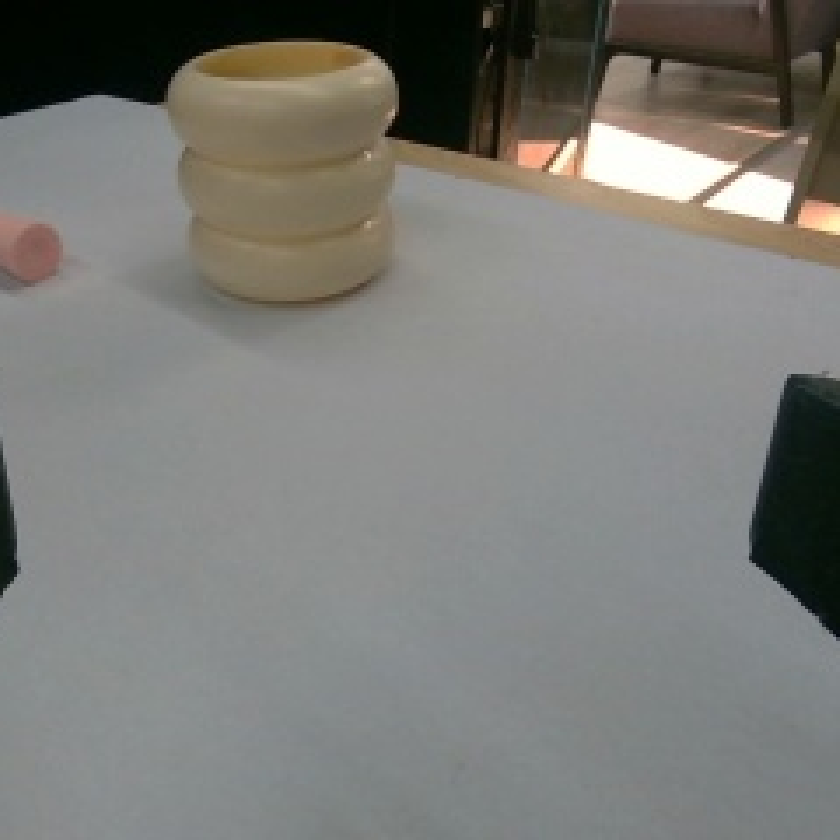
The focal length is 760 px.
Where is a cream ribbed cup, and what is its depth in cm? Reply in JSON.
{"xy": [281, 106], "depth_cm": 30.5}
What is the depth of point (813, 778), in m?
0.167
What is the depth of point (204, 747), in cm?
18.1
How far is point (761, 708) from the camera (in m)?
0.182
